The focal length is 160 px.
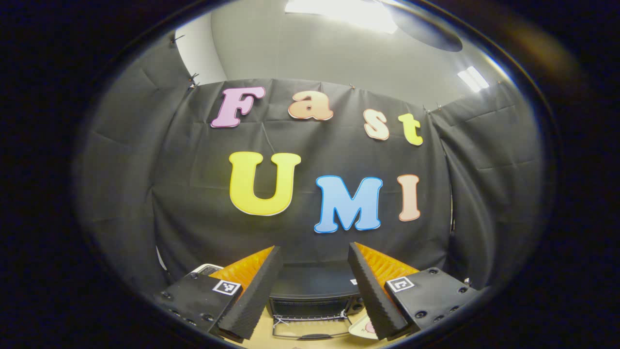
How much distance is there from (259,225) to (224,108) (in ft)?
2.590

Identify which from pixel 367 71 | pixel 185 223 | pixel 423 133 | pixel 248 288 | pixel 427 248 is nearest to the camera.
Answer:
pixel 248 288

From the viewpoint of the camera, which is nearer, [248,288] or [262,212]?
[248,288]

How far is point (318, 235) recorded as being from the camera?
0.703 metres

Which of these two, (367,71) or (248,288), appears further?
(367,71)

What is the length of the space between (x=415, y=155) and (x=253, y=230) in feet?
3.595

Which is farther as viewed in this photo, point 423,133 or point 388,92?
point 388,92

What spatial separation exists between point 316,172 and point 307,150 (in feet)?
0.453

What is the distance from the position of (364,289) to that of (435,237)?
3.804ft

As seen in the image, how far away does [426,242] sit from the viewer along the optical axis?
74.9 centimetres

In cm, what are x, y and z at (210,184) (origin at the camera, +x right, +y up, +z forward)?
(-49.7, -4.0, 66.4)

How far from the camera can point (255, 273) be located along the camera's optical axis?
9.4cm

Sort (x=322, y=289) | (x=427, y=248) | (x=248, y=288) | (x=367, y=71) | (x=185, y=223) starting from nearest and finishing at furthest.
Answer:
(x=248, y=288), (x=322, y=289), (x=185, y=223), (x=427, y=248), (x=367, y=71)

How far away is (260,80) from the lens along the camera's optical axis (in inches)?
31.85

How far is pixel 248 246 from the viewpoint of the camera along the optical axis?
0.641 metres

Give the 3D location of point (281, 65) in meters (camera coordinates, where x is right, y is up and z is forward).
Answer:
(-0.425, 1.887, 1.677)

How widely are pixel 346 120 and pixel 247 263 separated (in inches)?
35.56

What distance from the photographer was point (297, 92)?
0.824 m

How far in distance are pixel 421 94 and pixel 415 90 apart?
127mm

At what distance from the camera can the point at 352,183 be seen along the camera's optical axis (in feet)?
2.582

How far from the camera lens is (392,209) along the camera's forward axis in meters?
0.781

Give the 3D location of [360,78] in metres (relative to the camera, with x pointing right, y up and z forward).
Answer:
(0.719, 1.621, 1.701)

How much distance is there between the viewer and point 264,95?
0.794 m
